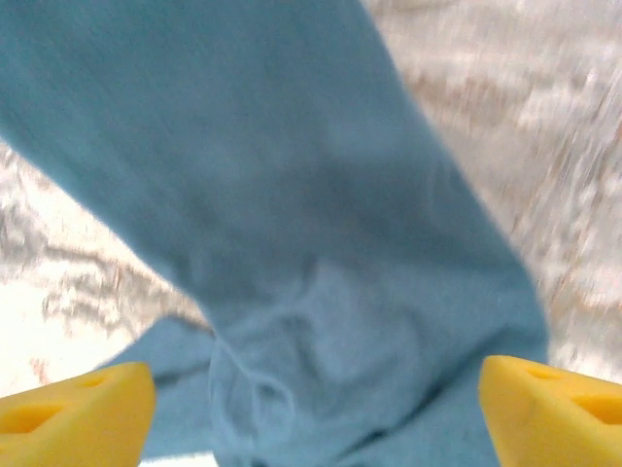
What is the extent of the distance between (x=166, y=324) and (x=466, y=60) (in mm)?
337

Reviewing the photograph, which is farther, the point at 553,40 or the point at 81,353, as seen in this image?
the point at 81,353

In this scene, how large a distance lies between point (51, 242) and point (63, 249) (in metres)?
0.023

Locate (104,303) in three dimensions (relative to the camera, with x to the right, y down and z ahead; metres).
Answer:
(-0.198, 0.066, 0.360)

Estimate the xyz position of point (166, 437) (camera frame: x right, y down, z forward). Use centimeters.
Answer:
(-10.9, 15.3, 28.3)

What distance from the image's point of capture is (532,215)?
0.262m

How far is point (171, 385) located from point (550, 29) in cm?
40.8

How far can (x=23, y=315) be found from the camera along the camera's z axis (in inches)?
15.29

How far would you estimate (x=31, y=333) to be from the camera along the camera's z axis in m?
0.378

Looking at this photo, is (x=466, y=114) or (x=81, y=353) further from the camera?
(x=81, y=353)

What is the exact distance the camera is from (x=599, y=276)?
9.40 inches

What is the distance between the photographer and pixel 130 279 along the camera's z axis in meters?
0.357

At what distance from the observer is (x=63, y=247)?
1.306ft

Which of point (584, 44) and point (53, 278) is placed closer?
point (584, 44)

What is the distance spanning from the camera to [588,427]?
61 millimetres

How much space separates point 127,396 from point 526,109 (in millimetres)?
314

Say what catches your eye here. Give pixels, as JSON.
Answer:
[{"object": "teal-blue t-shirt", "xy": [292, 195]}]

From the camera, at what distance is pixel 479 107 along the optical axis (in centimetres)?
29.7
